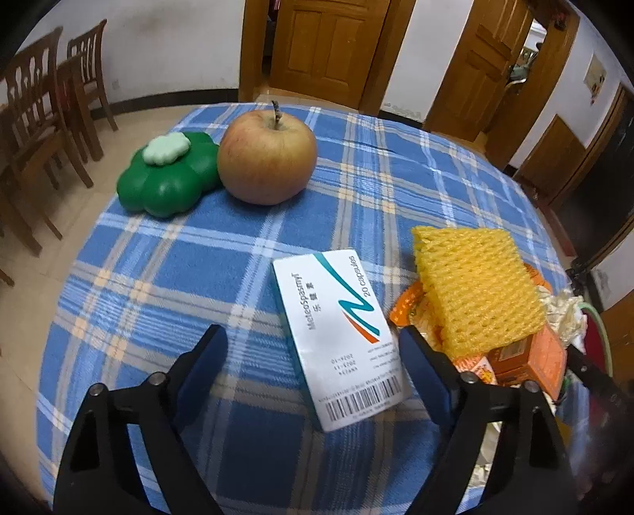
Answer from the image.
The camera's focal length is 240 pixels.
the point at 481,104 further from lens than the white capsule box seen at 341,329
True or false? true
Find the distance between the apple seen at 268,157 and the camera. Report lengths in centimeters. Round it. approx. 13 centimeters
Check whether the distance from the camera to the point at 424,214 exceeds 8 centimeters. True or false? true
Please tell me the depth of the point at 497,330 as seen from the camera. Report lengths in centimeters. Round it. approx. 9 centimeters
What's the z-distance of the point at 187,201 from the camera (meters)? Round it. approx. 0.15 meters
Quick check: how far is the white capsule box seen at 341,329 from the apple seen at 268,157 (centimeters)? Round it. approx. 10 centimeters
